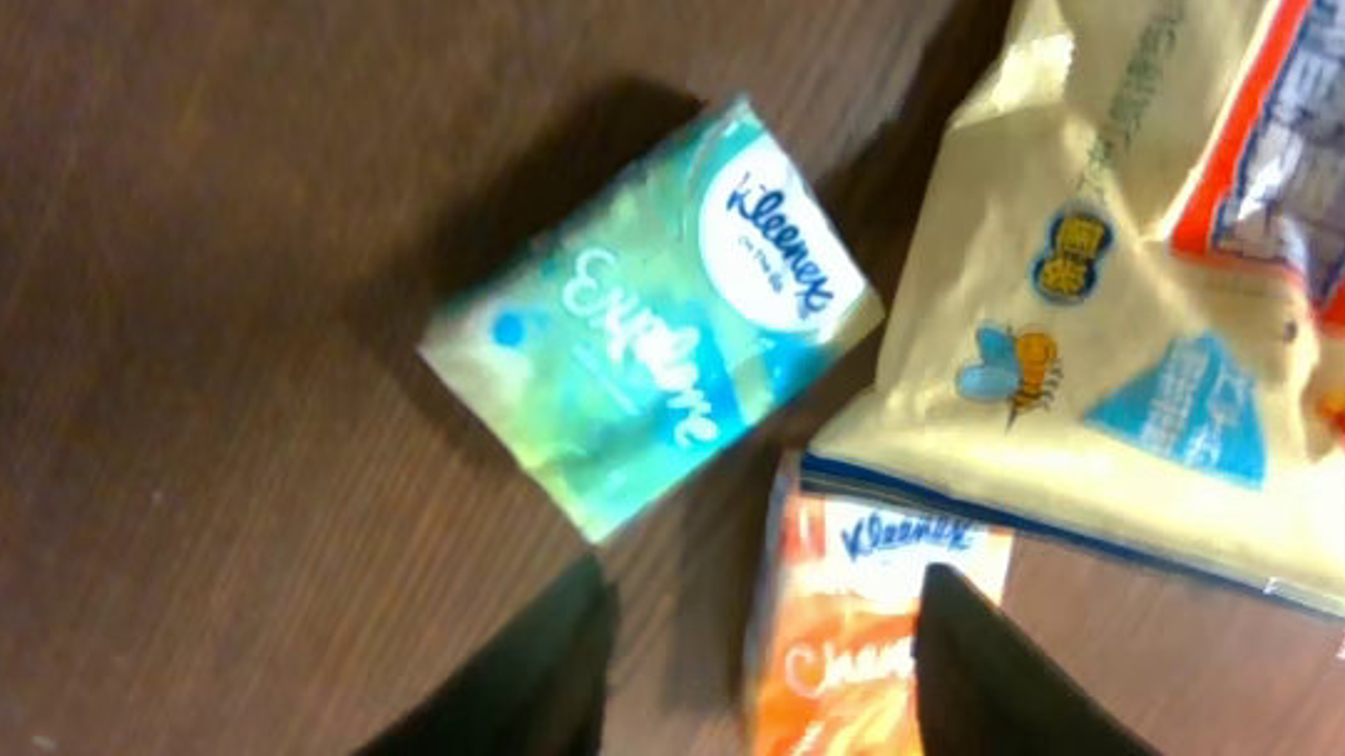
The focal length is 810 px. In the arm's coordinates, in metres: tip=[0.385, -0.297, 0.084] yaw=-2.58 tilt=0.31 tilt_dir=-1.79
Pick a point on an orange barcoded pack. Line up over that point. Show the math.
Orange barcoded pack: pixel (851, 555)
Going straight down, the gripper lands at: (693, 434)
Offset right in the image: about 0.034 m
Offset up in the image: about -0.033 m
Image right, in the arm's axes = (cos(yaw), sin(yaw)) = (cos(-2.58), sin(-2.58)) = (-0.846, -0.533)
Image up, in the arm's axes = (-sin(yaw), cos(yaw)) = (0.533, -0.846)
Move = offset right * image right + offset up * image up = 0.034 * (-0.846, -0.533) + (-0.033) * (0.533, -0.846) = (-0.046, 0.010) m
Goal = tip + move = (0.385, -0.297) + (-0.046, 0.010) = (0.339, -0.287) m
Length of the move = sqrt((-0.046)^2 + 0.010^2) = 0.047 m
Lined up to begin with (within 0.02 m)? 0.047 >= 0.02, so no
